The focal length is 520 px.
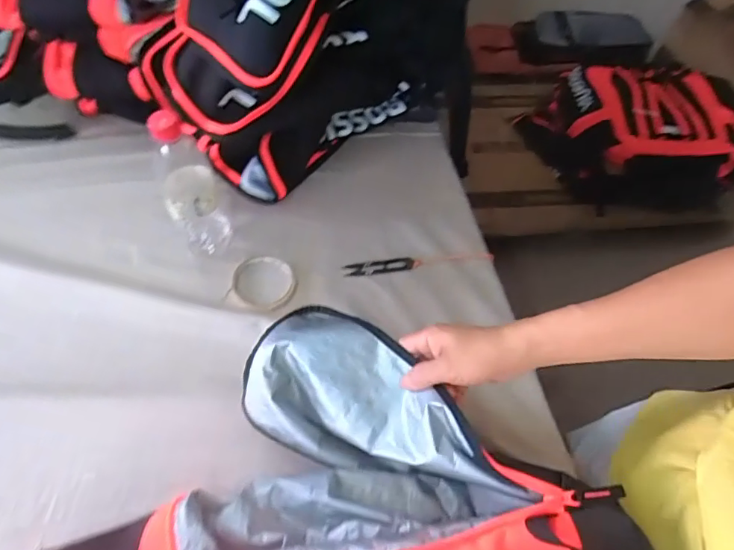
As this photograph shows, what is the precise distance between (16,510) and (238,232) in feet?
1.312

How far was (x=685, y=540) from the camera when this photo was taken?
18.28 inches

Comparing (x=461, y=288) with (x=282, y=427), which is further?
(x=461, y=288)

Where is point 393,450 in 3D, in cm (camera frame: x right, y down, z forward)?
(2.7, 17.7, 52.6)

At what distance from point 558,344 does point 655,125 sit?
1310 mm

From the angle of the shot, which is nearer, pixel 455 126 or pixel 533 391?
pixel 533 391

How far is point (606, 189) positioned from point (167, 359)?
1414 millimetres

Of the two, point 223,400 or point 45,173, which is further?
point 45,173

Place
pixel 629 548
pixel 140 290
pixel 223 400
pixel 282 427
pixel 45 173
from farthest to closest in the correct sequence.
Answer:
1. pixel 45 173
2. pixel 140 290
3. pixel 223 400
4. pixel 282 427
5. pixel 629 548

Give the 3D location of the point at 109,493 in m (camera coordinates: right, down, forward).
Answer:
(-0.268, 0.228, 0.549)

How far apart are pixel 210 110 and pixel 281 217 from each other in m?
0.176

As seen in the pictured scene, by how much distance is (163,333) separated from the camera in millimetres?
642

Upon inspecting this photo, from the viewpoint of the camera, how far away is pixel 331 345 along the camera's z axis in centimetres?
55.7

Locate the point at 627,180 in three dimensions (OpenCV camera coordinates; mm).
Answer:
(784, -285, 1542)

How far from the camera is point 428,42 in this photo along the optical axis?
0.789 meters

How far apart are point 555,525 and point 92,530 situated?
1.481ft

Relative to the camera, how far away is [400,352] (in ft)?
1.828

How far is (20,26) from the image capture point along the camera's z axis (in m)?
0.681

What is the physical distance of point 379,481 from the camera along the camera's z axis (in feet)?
1.788

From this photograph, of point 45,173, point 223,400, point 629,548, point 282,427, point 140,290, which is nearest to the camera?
point 629,548

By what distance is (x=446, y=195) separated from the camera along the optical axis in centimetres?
81.7

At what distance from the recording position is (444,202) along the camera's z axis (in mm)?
809

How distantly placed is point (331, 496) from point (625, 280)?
1.318 meters
